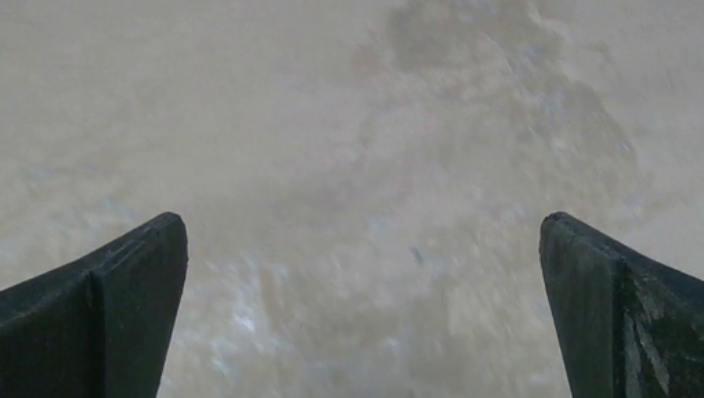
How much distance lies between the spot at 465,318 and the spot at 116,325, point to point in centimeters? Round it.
12 cm.
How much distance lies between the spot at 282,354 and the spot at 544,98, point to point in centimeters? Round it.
15 cm.
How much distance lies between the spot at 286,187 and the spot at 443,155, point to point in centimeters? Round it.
6 cm.
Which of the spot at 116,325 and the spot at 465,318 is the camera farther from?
The spot at 465,318.
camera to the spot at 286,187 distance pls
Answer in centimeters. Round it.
22 cm.
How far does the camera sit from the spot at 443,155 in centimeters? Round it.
23 cm.
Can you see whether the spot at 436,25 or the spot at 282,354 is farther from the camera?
The spot at 436,25.
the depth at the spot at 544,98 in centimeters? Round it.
25 cm.
